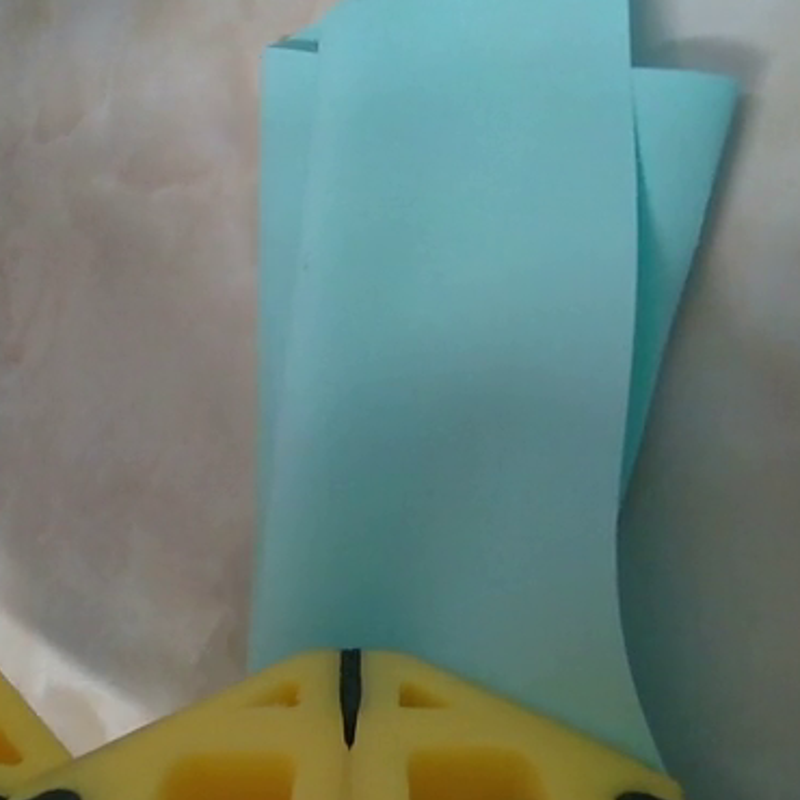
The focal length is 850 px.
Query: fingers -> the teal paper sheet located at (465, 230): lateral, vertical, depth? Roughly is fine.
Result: right by 1 cm, up by 5 cm and forward by 2 cm
